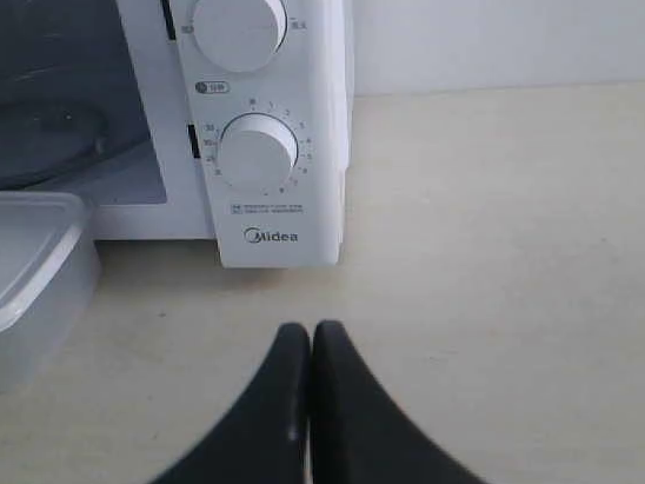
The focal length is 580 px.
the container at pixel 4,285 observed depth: 13.3 inches.
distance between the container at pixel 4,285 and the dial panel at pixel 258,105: 7.1 inches.
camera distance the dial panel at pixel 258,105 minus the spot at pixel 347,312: -2.6 inches.
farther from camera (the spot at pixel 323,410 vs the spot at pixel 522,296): The spot at pixel 522,296.
